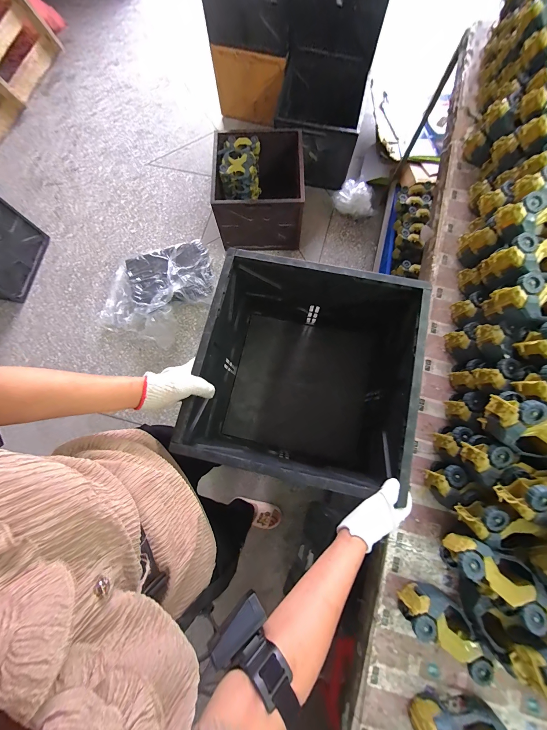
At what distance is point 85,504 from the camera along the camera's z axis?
19.4 centimetres

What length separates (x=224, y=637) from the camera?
0.288 metres

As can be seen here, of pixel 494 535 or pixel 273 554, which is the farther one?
pixel 273 554

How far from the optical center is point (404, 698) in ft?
1.479

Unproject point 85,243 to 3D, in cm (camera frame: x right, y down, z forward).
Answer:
(-107.7, -70.0, 146.9)

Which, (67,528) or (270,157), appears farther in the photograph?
(270,157)

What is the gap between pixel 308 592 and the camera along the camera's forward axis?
0.340 metres

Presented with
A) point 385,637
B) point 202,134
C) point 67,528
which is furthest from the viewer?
point 202,134

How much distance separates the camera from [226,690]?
0.258 metres

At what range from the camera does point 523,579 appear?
431 mm

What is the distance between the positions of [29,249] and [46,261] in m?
0.083

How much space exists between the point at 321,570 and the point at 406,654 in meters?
0.321

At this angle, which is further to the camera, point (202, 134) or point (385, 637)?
point (202, 134)

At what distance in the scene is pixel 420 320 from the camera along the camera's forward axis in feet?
1.633

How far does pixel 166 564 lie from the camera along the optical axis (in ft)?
1.082

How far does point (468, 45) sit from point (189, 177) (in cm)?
135.1

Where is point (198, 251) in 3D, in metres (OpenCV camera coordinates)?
(-0.382, -0.577, 1.305)

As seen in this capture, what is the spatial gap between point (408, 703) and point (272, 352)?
761 mm

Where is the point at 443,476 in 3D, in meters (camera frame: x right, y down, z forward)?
(0.333, 0.219, 0.501)

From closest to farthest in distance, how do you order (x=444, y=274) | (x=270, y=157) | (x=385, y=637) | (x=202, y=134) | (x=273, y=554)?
1. (x=385, y=637)
2. (x=444, y=274)
3. (x=273, y=554)
4. (x=270, y=157)
5. (x=202, y=134)

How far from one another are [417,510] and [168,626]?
1.644 ft

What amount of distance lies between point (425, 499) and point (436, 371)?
0.279 meters

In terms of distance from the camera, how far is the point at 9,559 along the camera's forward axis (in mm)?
149
